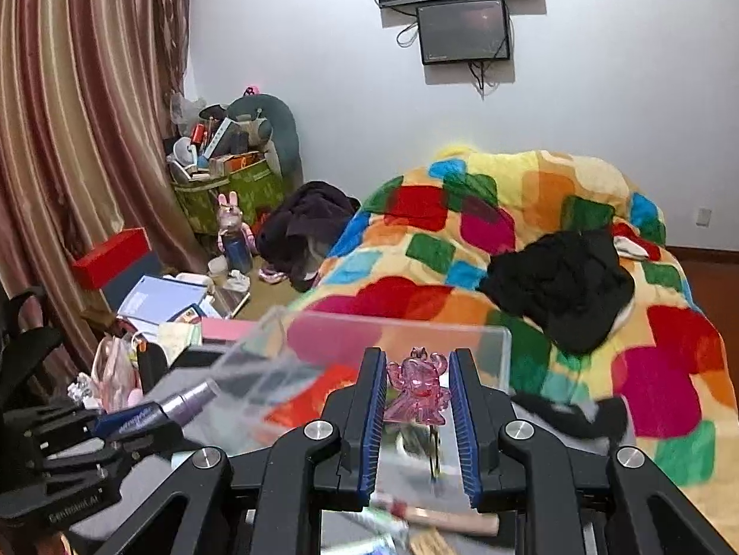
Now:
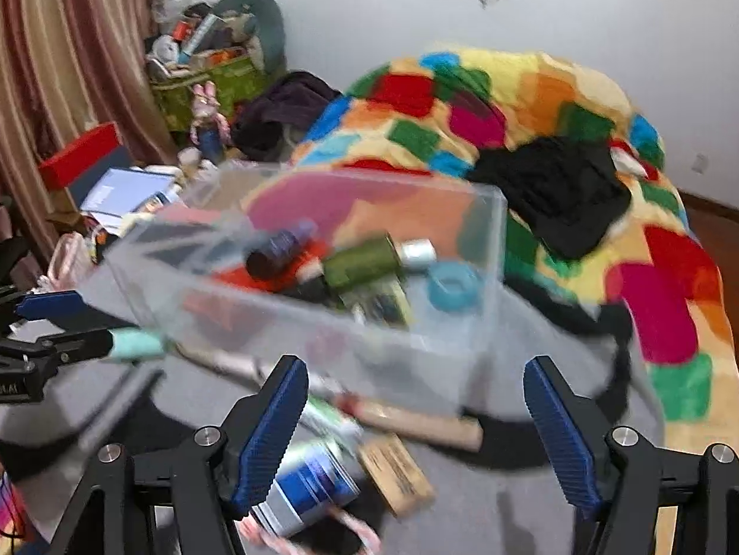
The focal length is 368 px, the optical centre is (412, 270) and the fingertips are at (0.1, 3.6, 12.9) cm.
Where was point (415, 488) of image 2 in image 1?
out of view
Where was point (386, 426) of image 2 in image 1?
[427, 523]
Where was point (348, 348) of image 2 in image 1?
[393, 466]
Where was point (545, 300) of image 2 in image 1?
[548, 411]
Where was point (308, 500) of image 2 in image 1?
out of view
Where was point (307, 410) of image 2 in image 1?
[367, 515]
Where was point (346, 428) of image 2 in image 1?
[397, 527]
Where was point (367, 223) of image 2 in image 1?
[395, 346]
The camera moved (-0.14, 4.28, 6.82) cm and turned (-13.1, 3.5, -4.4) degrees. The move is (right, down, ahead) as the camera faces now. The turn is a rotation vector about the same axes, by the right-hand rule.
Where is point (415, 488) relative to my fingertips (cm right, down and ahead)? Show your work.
Same point in image 1: out of view, so can't triangulate
Depth ≈ 16.0 cm
Right of the camera ≈ 0.1 cm
Down from the camera ≈ 10.9 cm
Offset = (right, down, depth) − fingertips = (0.1, 10.9, 16.0) − (0.1, 3.6, 12.9) = (0.0, 7.3, 3.1) cm
Between the fingers? no
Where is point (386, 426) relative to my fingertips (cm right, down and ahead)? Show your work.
Same point in image 1: (427, 523)
Lens distortion: too large to triangulate
Depth ≈ 18.8 cm
Right of the camera ≈ -1.4 cm
Down from the camera ≈ 8.5 cm
Offset = (right, down, depth) − fingertips = (-1.4, 8.5, 18.8) − (0.1, 3.6, 12.9) = (-1.5, 4.9, 5.9) cm
Between the fingers? no
